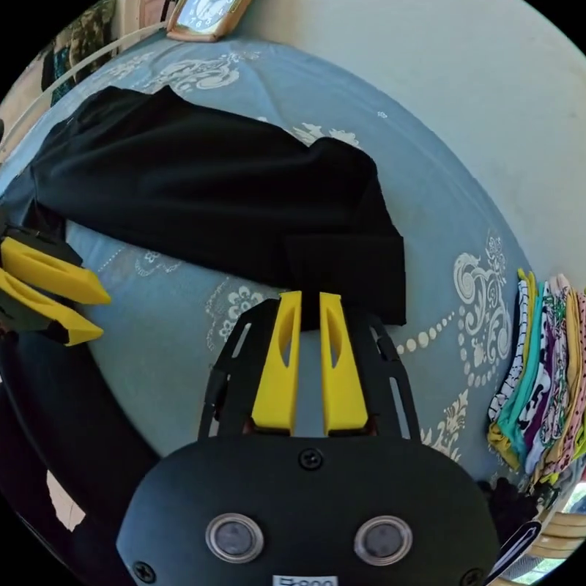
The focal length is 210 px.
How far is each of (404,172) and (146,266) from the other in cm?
36.0

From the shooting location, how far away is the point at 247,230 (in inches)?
7.37

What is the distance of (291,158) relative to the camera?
0.658 feet

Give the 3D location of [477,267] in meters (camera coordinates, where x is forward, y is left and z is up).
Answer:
(0.249, -0.296, 0.045)

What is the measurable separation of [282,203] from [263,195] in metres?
0.021

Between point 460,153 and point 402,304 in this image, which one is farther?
point 460,153

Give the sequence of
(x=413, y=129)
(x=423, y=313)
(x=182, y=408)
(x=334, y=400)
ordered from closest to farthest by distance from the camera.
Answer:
(x=334, y=400)
(x=182, y=408)
(x=423, y=313)
(x=413, y=129)

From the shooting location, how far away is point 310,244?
18.9cm

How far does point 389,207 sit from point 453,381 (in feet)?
0.807

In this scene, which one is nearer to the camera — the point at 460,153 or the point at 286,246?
the point at 286,246

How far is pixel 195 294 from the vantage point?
0.182 meters

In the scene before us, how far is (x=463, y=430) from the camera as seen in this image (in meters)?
0.192

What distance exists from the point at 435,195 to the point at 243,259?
306 mm

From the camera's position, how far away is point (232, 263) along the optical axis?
185 mm

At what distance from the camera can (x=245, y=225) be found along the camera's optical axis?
0.187 m

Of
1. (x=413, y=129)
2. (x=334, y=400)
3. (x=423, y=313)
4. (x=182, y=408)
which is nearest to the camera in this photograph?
(x=334, y=400)

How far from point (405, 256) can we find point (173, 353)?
271 mm

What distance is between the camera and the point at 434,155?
0.924 ft

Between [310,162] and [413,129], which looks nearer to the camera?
[310,162]

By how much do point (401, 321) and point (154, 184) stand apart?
0.305m

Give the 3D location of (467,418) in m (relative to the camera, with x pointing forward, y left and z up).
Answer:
(0.197, -0.253, -0.184)

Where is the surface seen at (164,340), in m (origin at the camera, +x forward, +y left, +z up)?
(0.169, 0.120, -0.043)

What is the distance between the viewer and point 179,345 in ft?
0.559
